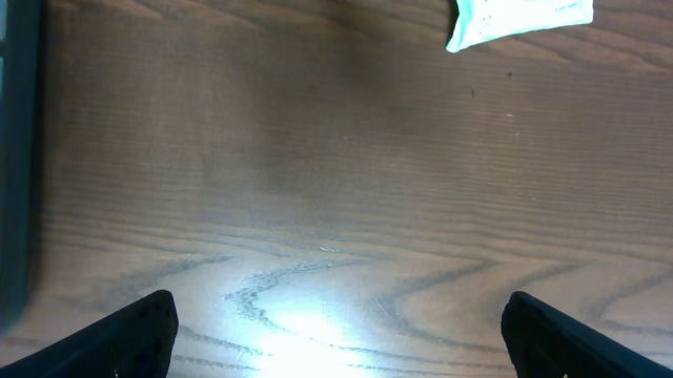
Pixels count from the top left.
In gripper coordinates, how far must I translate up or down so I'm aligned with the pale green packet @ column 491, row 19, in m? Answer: up by 0.076 m
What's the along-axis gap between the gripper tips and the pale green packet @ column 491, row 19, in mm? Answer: 254 mm
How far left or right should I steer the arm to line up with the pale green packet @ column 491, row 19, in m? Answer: right by 0.131 m
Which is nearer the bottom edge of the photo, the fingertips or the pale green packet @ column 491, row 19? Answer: the fingertips
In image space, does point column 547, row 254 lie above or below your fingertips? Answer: above
